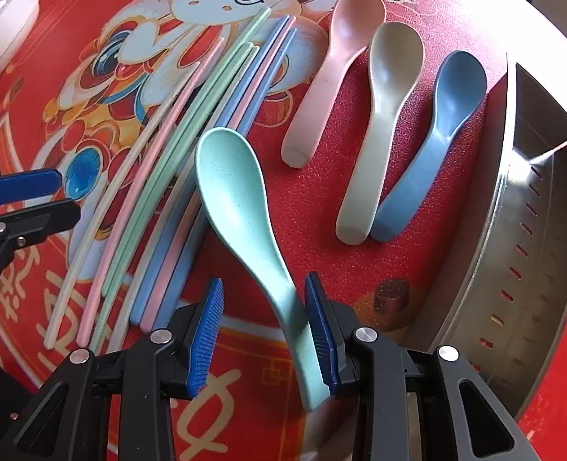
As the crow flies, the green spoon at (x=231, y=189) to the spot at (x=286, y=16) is 0.141m.
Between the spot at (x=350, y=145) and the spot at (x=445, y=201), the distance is 0.064m.
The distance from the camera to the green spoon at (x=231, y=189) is 0.127m.
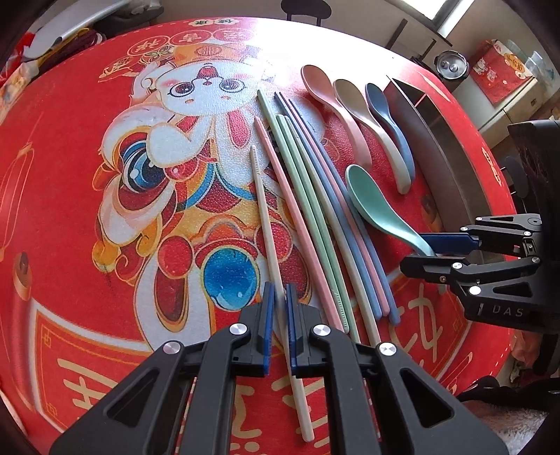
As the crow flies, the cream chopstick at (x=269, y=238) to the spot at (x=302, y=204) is 0.035m.
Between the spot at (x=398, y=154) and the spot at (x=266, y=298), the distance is 0.178m.
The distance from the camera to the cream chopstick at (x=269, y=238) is 0.140m.
